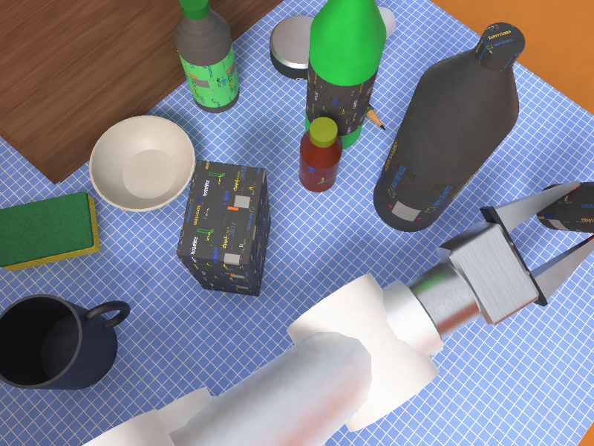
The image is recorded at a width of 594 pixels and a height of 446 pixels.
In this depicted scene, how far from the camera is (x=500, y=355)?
598mm

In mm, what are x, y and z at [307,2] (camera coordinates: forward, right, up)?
(752, 15, 321)

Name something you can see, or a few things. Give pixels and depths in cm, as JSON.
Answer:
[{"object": "box", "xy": [226, 227], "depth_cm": 47.2}, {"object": "bowl", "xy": [142, 163], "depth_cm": 66.3}, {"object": "can", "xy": [291, 47], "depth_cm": 68.6}, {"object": "sponge", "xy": [47, 231], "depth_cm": 60.8}]

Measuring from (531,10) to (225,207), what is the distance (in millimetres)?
1464

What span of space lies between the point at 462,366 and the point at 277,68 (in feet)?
1.466

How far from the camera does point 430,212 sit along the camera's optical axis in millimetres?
577

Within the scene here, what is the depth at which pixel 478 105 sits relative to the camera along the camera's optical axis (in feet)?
1.301

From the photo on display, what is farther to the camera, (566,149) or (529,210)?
(566,149)

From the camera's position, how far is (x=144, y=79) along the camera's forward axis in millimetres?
639

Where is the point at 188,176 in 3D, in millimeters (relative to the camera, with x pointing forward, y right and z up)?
(632, -132, 57)

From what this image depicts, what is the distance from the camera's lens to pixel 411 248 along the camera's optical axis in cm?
63.7

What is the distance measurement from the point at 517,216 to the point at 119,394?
0.469 meters

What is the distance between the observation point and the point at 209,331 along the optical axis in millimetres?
602

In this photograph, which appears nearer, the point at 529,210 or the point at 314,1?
the point at 529,210

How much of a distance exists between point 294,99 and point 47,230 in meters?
0.352

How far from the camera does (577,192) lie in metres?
0.526

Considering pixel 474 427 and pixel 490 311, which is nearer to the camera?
pixel 490 311

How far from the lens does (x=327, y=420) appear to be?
0.421 meters
